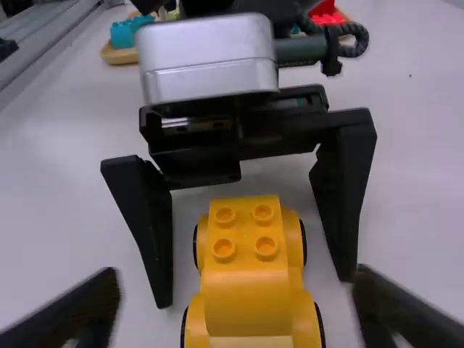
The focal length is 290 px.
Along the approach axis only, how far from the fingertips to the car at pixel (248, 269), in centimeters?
1
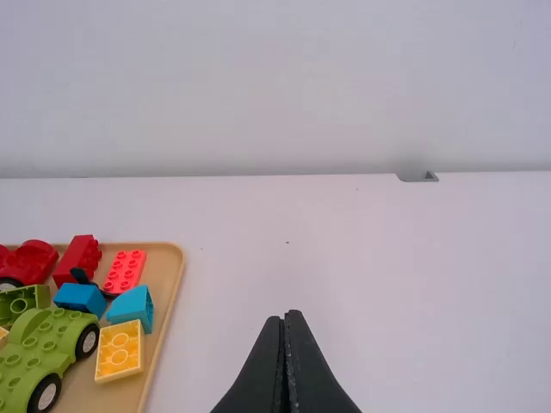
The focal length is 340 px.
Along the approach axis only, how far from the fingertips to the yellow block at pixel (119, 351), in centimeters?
12
